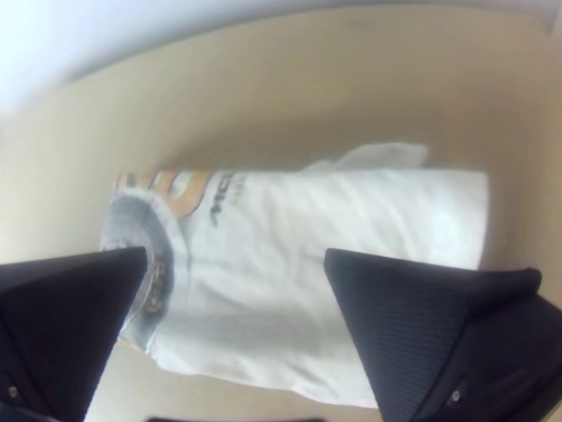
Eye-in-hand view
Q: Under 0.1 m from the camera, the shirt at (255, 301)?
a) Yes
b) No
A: b)
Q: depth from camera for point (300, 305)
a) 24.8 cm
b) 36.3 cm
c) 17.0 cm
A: c)
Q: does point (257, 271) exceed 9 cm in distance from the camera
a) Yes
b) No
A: a)
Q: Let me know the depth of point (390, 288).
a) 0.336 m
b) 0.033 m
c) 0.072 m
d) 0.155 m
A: c)
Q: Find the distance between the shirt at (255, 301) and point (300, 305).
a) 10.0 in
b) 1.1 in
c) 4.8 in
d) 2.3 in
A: b)
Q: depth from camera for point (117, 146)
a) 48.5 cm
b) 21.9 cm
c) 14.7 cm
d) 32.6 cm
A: d)
